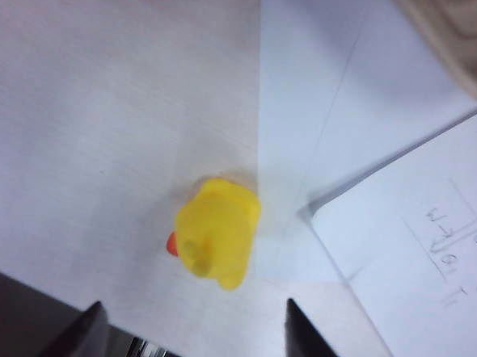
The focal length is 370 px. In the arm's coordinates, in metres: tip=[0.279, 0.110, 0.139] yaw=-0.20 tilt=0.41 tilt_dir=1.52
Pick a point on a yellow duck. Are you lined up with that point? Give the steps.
Yellow duck: pixel (211, 237)
Where the gripper would land: (224, 227)
Error right in the picture ≈ -0.005 m
Error up in the picture ≈ -0.003 m
Picture right, in the arm's axes = (cos(yaw), sin(yaw)) = (cos(-0.20), sin(-0.20)) = (0.980, -0.199)
Picture up, in the arm's axes = (-sin(yaw), cos(yaw)) = (0.199, 0.980)
Move = error right × picture right + error up × picture up = -0.005 × (0.980, -0.199) + (-0.003) × (0.199, 0.980) = (-0.005, -0.002) m
New position = tip + move = (0.279, 0.110) + (-0.005, -0.002) = (0.274, 0.108) m
Length of the move = √((-0.005)² + (-0.002)²) = 0.005 m
Lined up (within 0.02 m)? 0.005 < 0.02, so yes
